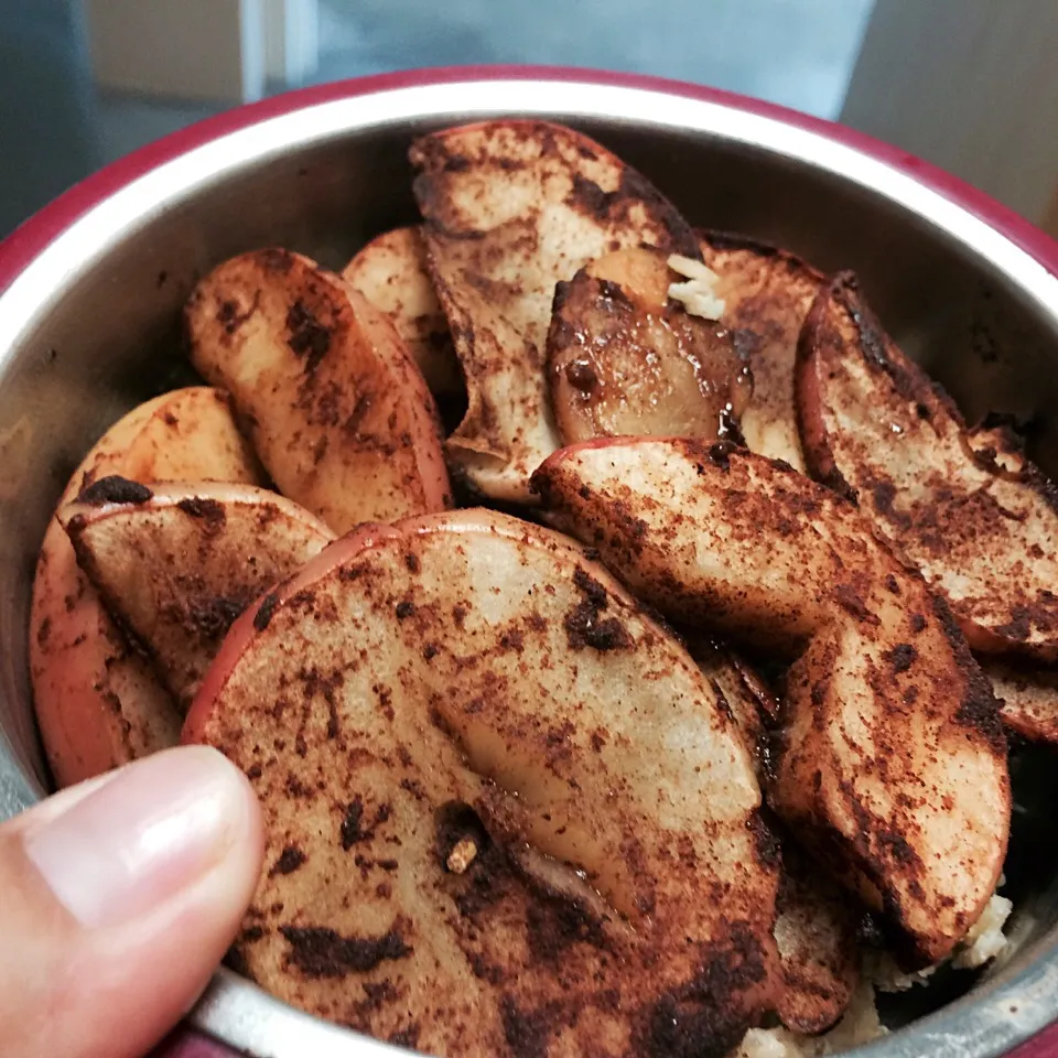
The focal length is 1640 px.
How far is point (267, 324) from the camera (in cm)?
19.6
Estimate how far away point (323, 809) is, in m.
0.15
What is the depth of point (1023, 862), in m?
0.18
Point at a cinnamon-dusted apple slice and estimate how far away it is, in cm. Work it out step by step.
Location: (846, 677)
Opposite edges: (635, 439), (992, 888)
Apparent size = sqrt((992 - 635)**2 + (888 - 439)**2) = 574 px
Actual size ~ 5.8 cm
Distance = focal length * actual size / apparent size = 1640 * 5.8 / 574 = 16.6 cm
